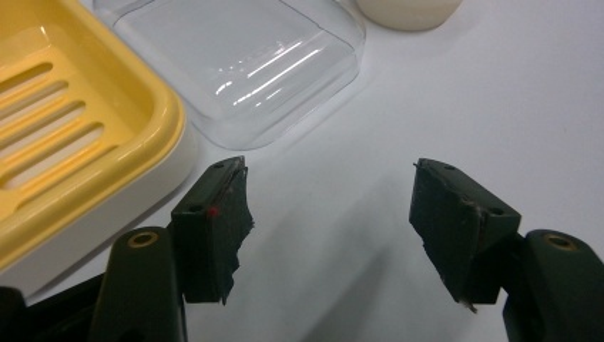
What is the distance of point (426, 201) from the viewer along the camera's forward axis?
3.52 inches

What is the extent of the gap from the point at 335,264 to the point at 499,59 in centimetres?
15.0

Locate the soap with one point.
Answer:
[408, 13]

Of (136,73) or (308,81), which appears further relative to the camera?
(308,81)

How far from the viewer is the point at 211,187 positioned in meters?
0.081

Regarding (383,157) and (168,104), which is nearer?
(168,104)

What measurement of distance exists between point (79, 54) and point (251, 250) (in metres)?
0.126

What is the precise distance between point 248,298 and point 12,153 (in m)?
0.118

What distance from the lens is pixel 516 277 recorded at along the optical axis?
0.065 m

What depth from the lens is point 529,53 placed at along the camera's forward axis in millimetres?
175

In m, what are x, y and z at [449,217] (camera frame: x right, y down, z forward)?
(0.037, 0.012, 0.078)

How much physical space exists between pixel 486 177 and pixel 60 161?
0.183m

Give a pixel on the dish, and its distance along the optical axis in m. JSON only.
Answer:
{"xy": [79, 134], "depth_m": 0.134}

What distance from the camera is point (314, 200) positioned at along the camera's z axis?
0.427ft

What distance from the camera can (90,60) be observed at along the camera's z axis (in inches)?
5.55

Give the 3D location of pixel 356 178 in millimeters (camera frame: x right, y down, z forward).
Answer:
(24, 3, 135)

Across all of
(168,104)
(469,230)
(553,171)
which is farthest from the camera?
(553,171)

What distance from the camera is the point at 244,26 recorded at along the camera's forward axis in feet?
0.602

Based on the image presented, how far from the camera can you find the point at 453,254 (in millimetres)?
76

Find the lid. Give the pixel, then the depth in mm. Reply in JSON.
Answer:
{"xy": [242, 64], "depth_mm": 168}
